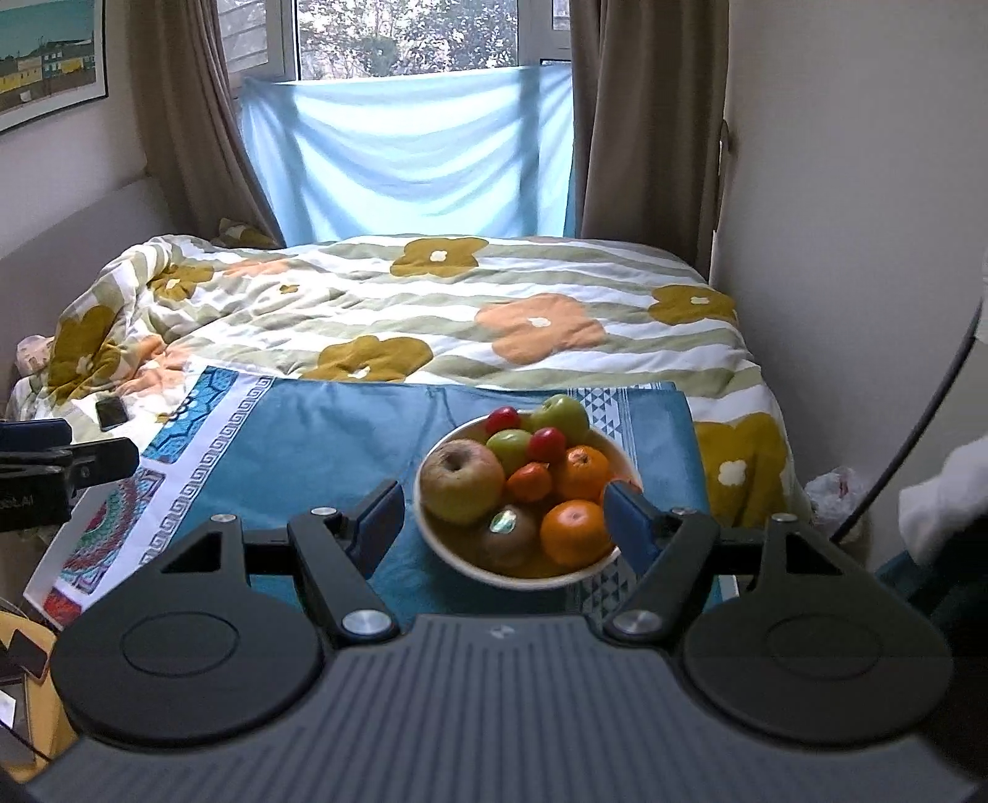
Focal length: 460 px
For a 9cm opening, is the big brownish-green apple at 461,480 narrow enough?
yes

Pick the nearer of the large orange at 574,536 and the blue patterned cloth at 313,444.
The large orange.

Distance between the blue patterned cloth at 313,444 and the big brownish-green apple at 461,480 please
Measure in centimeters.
roughly 21.4cm

